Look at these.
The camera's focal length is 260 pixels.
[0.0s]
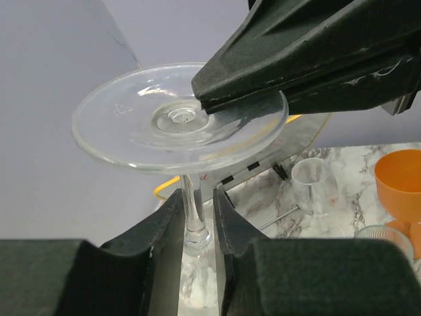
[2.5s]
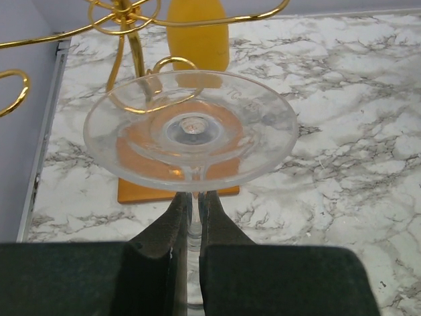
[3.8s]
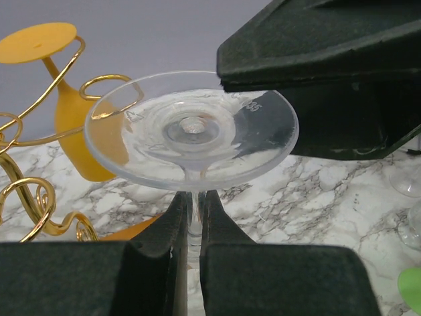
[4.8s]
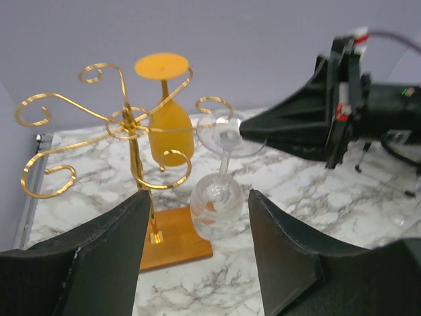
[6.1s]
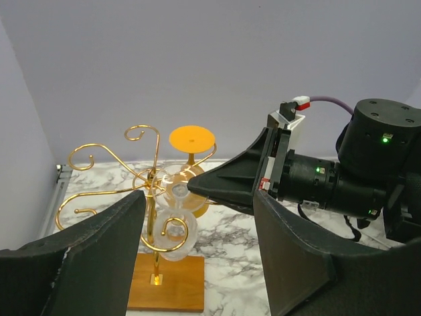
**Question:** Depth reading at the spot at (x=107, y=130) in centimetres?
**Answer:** 79.7

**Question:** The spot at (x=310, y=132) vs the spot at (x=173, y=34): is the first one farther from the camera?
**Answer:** Yes.

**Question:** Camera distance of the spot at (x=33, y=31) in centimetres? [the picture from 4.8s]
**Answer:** 57.6

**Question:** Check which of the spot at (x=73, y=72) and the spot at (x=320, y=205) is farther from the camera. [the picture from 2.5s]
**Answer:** spot at (x=73, y=72)

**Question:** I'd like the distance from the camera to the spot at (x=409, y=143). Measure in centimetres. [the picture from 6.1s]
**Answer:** 22.5

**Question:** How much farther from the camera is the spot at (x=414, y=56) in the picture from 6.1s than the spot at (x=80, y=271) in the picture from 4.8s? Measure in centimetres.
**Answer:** 74.3

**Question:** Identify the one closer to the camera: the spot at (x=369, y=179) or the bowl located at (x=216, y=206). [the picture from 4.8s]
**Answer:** bowl located at (x=216, y=206)

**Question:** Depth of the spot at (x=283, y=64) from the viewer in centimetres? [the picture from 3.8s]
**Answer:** 8.0

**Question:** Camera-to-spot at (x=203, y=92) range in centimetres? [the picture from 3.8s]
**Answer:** 10.9

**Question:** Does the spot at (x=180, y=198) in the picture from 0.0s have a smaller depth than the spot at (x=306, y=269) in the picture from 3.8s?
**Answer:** No.

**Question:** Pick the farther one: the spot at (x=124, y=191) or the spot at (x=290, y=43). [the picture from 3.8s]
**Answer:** spot at (x=124, y=191)

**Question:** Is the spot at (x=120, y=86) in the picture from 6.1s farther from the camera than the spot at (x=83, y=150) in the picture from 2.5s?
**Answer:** Yes.

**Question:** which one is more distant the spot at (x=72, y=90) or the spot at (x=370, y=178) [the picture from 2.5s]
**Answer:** spot at (x=72, y=90)

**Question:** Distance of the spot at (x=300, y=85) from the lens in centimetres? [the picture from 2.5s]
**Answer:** 57.1

